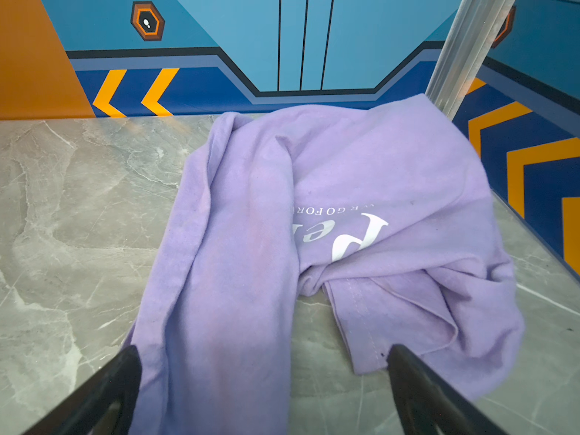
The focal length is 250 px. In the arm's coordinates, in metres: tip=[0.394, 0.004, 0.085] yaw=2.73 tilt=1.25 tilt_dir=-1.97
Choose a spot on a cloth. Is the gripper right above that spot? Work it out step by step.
Cloth: pixel (359, 184)
Where the gripper would land: (263, 402)
Error right in the image ≈ 0.092 m
Error up in the image ≈ 0.152 m
Image right, in the arm's axes = (cos(yaw), sin(yaw)) = (cos(2.73), sin(2.73)) = (-0.916, 0.400)
Image up, in the arm's axes = (-sin(yaw), cos(yaw)) = (-0.400, -0.916)
Move = error right × image right + error up × image up = 0.092 × (-0.916, 0.400) + 0.152 × (-0.400, -0.916) = (-0.145, -0.102) m
Target = tip + move = (0.394, 0.004) + (-0.145, -0.102) = (0.249, -0.098) m
Distance to move = √((-0.145)² + (-0.102)²) = 0.177 m
Lined up (within 0.02 m)? 0.177 ≥ 0.02, so no
